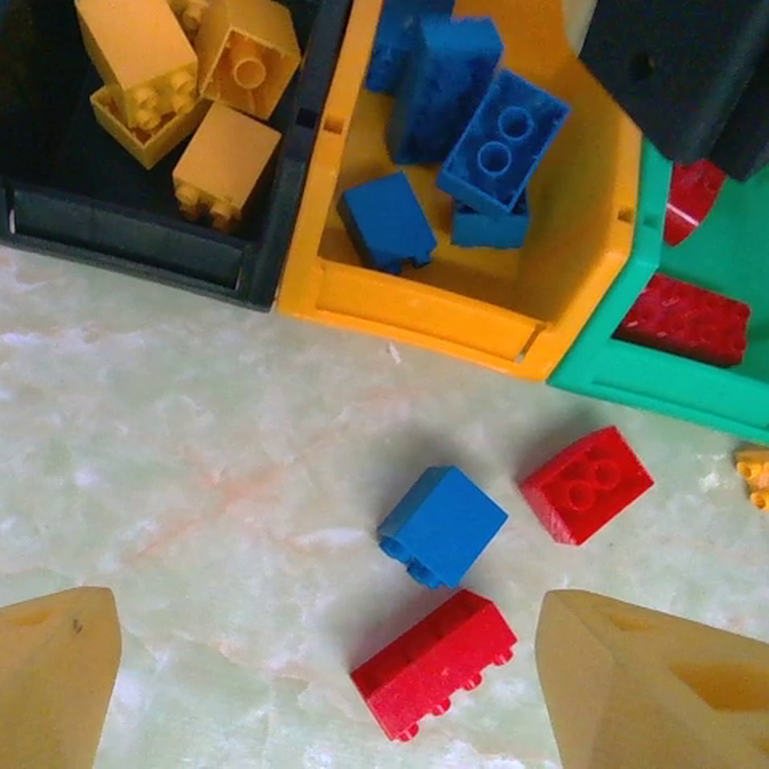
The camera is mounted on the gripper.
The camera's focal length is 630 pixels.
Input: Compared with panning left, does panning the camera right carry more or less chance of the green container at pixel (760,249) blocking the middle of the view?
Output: More
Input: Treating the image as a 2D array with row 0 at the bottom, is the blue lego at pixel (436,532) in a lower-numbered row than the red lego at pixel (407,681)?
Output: No
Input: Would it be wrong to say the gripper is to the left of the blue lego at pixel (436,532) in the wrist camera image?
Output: No
